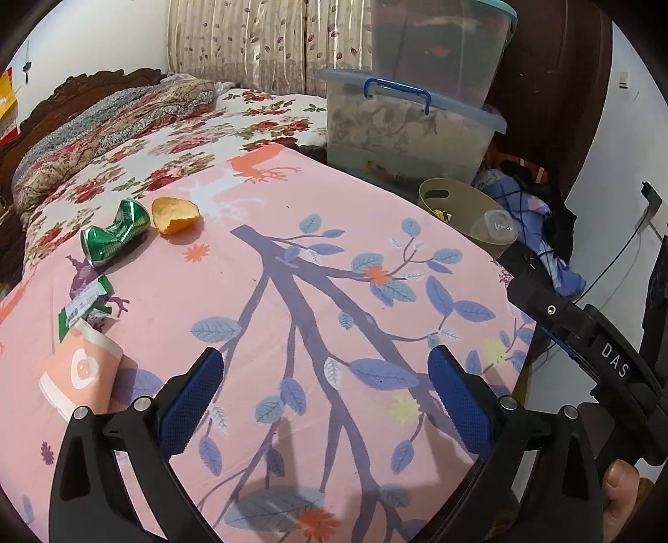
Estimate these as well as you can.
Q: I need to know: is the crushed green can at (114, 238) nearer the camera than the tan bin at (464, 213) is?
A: yes
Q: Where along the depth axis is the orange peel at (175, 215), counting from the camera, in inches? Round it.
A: ~12 inches
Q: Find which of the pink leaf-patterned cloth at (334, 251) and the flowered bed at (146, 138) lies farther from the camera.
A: the flowered bed
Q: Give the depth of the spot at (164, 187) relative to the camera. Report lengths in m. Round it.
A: ~0.41 metres
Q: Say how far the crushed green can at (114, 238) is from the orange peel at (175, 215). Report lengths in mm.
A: ~93 millimetres
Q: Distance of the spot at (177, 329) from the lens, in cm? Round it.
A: ~20 centimetres
